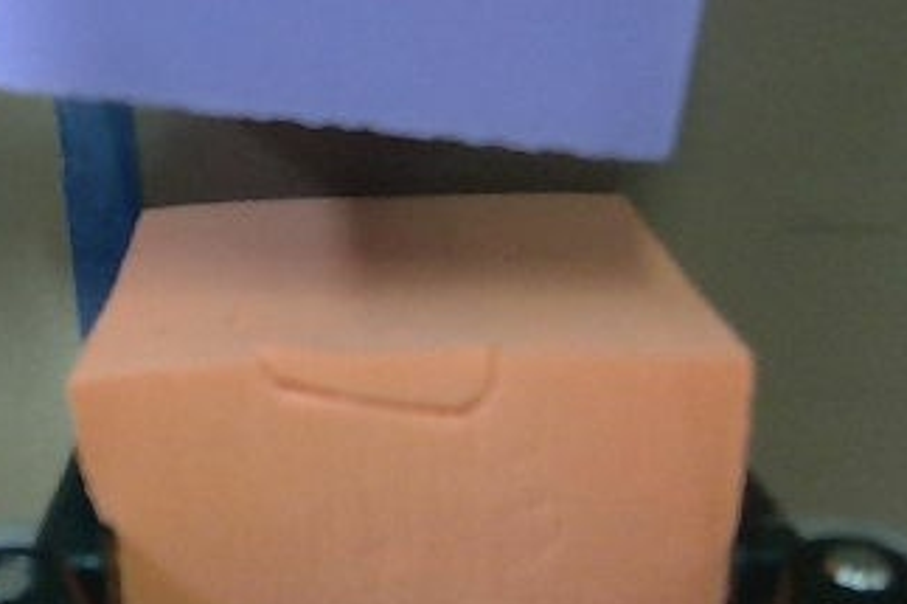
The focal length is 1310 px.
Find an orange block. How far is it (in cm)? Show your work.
Pixel: (411, 448)
Edge pixels: (94, 500), (737, 500)
Apparent span = 737 - 94 = 643 px
Physical span ≈ 5.3 cm
Depth = focal length · physical span / apparent span = 1310 · 5.3 / 643 = 10.8 cm
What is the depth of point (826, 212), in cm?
17.0
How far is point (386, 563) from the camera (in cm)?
10.9
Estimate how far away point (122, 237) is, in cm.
17.2
